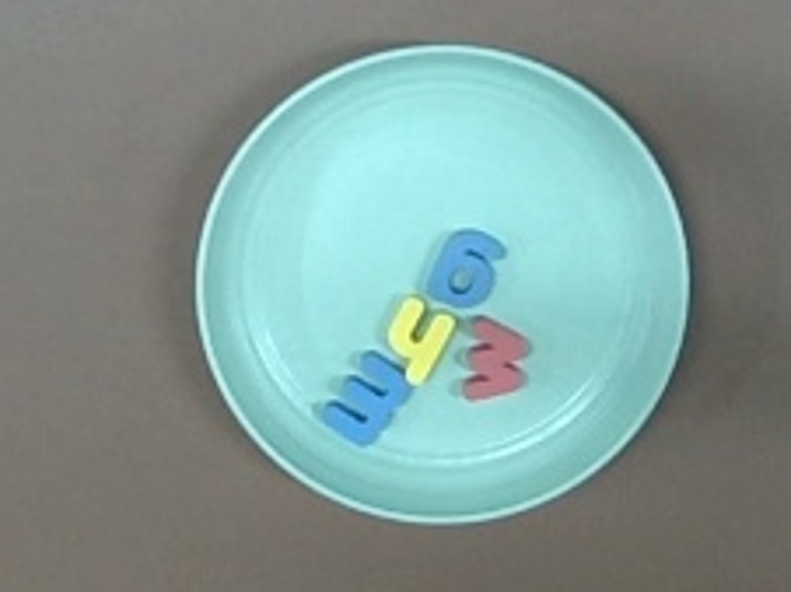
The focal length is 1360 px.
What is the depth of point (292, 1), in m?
0.558
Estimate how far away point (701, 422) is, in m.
0.588
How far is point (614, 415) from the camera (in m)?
0.567
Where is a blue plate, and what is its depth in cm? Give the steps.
Location: (442, 250)
Opposite edges: (197, 283), (687, 283)
Apparent span = 687 - 197 = 490 px
Physical span ~ 20.0 cm
Distance from the camera = focal length * physical span / apparent span = 1360 * 20.0 / 490 = 55.5 cm
